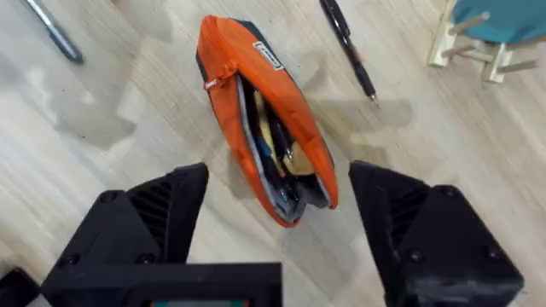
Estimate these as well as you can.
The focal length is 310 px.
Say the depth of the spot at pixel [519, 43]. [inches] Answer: 13.1 in
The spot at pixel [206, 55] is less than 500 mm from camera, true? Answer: yes
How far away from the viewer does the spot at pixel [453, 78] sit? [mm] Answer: 367 mm
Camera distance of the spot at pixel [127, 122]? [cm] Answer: 37.5 cm
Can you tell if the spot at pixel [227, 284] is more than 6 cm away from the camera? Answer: yes
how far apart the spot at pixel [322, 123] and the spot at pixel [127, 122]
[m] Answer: 0.234 m
